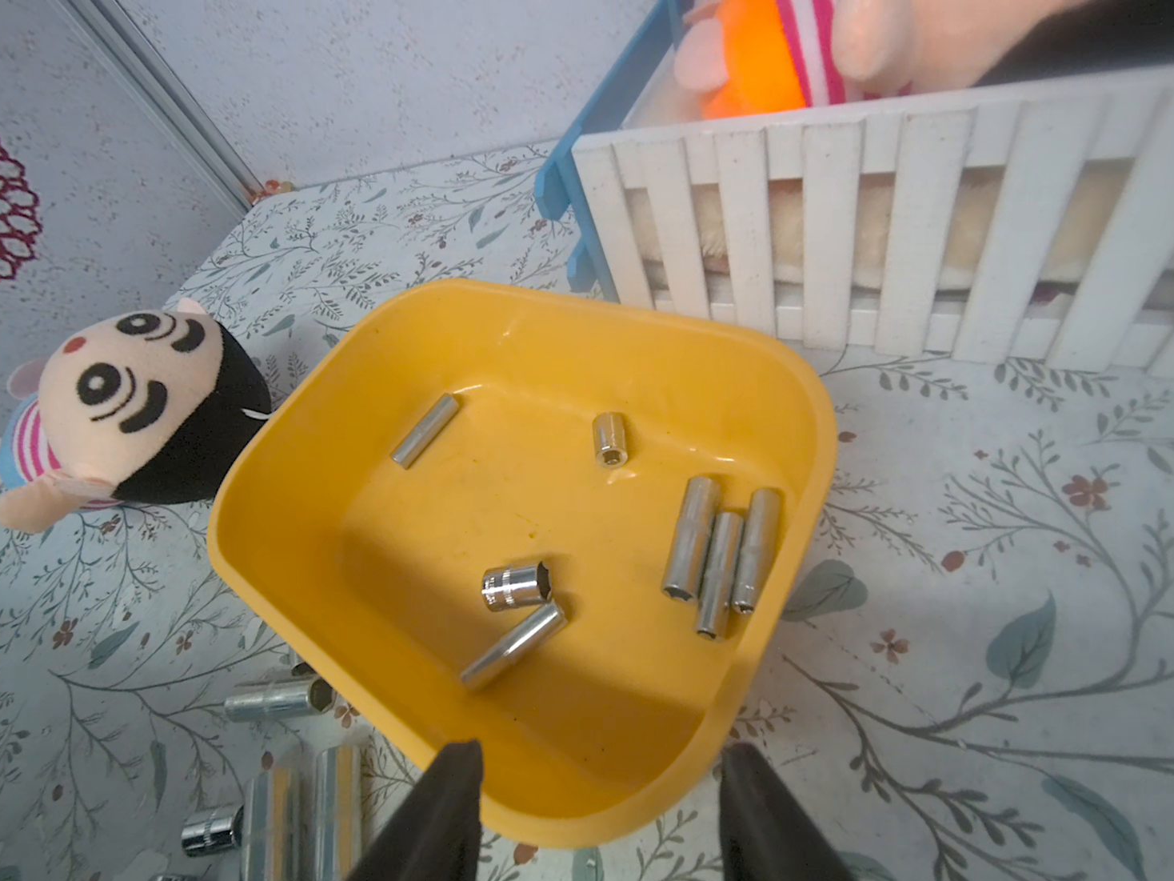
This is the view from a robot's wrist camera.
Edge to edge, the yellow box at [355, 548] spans 16.9 centimeters.
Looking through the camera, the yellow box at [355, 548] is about 28.7 centimeters away.
